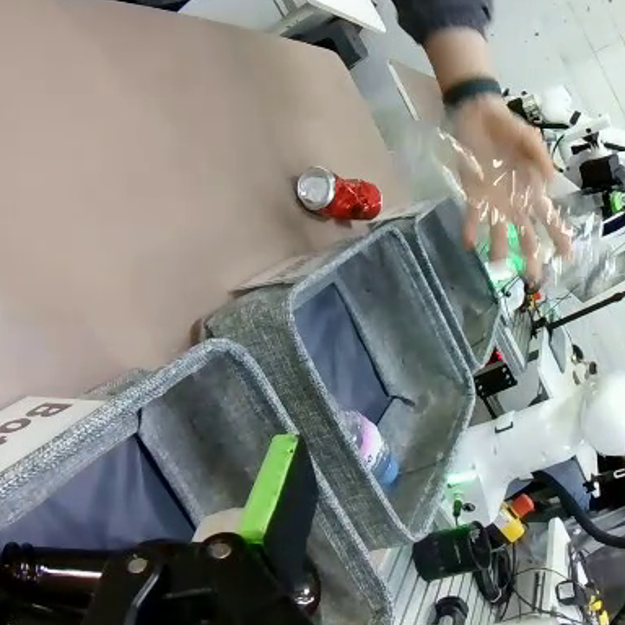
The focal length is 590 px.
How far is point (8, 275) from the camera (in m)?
0.290
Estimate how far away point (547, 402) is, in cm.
97.6
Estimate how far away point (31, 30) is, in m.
0.361
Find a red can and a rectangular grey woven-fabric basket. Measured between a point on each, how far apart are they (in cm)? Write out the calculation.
Red can: at (327, 194), depth: about 66.4 cm
Rectangular grey woven-fabric basket: at (205, 414), depth: about 34.5 cm
Difference in the image plane: about 18.6 cm
Depth difference = 66.4 - 34.5 = 31.9 cm
Straight-line distance = sqrt(difference in the image plane^2 + depth difference^2) = sqrt(18.6^2 + 31.9^2) = 36.9 cm
